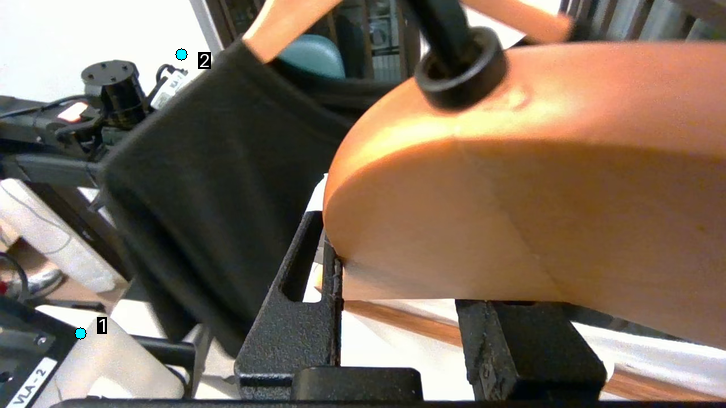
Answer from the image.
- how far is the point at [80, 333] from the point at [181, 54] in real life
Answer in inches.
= 56.4
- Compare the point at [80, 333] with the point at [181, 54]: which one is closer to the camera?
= point at [80, 333]
